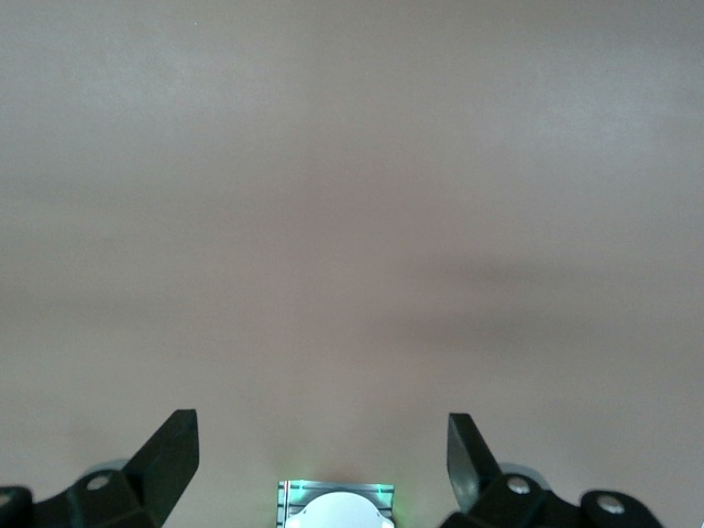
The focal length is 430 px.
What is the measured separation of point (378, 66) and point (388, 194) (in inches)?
6.50

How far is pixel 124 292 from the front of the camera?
2.024 ft

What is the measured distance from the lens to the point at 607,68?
55.7 cm

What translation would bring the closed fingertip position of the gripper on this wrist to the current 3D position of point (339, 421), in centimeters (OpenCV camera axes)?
(-1.4, 19.2, 52.2)

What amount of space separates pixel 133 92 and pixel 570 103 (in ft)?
1.892

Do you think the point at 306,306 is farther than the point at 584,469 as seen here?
No

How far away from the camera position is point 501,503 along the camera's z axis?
0.321ft

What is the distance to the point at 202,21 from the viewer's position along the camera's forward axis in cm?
52.7

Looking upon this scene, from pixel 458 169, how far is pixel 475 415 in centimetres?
39.4

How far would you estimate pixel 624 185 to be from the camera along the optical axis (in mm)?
599

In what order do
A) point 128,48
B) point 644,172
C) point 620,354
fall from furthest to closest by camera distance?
point 620,354, point 644,172, point 128,48

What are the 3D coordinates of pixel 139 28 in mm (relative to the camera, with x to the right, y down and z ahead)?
(-269, -297, 526)

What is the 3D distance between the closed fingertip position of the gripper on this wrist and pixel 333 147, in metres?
0.464

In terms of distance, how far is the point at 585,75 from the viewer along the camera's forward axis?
0.558 metres

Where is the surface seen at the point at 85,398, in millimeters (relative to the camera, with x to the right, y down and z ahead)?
(-422, 209, 661)

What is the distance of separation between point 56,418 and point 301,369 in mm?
400

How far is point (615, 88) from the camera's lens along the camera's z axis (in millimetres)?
564

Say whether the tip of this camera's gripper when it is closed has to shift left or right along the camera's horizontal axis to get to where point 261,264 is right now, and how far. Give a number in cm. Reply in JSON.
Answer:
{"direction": "left", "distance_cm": 12.4}

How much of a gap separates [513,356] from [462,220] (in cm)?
23.5

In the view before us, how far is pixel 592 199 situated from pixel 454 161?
208 mm

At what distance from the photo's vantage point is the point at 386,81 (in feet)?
1.814

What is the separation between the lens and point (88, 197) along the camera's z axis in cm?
58.0

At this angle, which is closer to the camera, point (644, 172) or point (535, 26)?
point (535, 26)

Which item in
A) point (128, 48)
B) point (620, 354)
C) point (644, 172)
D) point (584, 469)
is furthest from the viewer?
point (584, 469)

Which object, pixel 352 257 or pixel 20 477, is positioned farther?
pixel 20 477

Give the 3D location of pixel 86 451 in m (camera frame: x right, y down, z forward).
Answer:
(-0.437, 0.303, 0.687)

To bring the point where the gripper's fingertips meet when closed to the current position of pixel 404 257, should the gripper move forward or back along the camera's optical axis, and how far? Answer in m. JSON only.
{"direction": "forward", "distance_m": 0.453}
